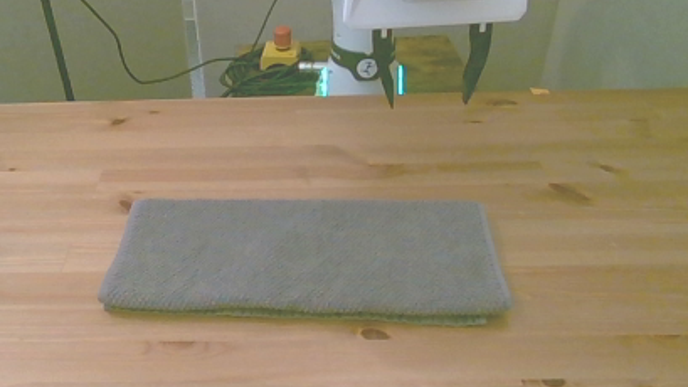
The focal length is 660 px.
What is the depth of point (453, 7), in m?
0.710
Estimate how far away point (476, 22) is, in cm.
72.6
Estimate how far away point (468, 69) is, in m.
0.749
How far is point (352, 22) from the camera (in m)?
0.721
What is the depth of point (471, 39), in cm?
73.2
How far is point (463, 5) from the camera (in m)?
0.709
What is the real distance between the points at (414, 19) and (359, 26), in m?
0.060
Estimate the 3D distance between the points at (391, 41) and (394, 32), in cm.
1.0
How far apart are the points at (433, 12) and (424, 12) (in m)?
0.009
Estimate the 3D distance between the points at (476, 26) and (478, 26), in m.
0.002
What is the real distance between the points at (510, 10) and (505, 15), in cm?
0.7
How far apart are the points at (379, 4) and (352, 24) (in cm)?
3.6
